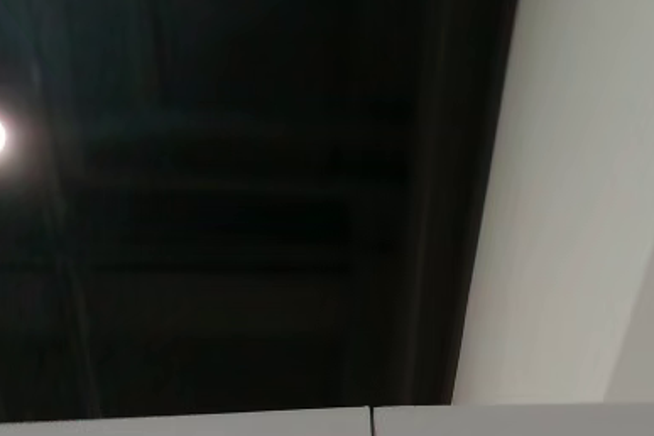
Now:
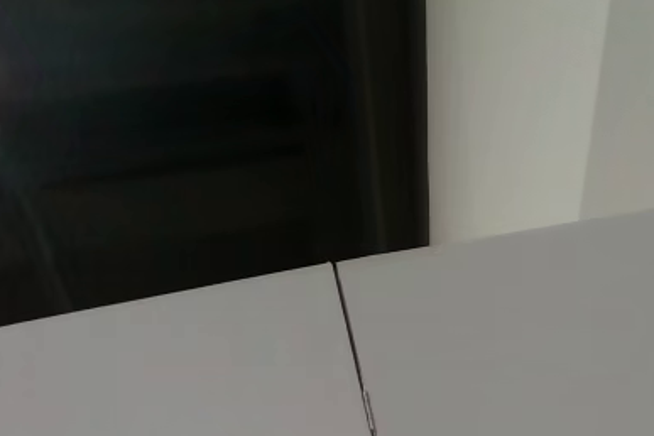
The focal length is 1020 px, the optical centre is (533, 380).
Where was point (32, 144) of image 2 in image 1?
[93, 226]
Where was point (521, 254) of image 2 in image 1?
[549, 426]
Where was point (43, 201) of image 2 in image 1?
[91, 280]
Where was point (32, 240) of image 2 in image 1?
[73, 315]
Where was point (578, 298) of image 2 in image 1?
out of view
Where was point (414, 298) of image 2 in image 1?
out of view
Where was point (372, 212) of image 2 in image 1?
[404, 339]
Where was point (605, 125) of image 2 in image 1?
[645, 307]
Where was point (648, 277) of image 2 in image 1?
out of view
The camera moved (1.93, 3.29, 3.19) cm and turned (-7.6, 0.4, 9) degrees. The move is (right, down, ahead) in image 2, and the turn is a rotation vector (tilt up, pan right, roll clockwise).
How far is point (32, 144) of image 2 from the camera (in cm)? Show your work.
In image 1: (93, 226)
Lens distortion: too large to triangulate
Depth by eye ≈ 328.1 cm
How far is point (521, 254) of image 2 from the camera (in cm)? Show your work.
In image 1: (549, 426)
Lens distortion: small
With the camera's turn undone = (549, 426) rotated by (7.6, -0.4, -9) degrees = (538, 288)
Disparity in y = 288 − 254 = 34 px
Pixels from centre = 288 − 380 = -92 px
Depth = (focal length × move down − pixels from centre × move ahead) ÷ disparity = (1020 × 3.29 − (-92) × 3.19) ÷ 34 = (3355.8 − (-293.48)) ÷ 34 = 3649.28 ÷ 34 = 107.3 cm
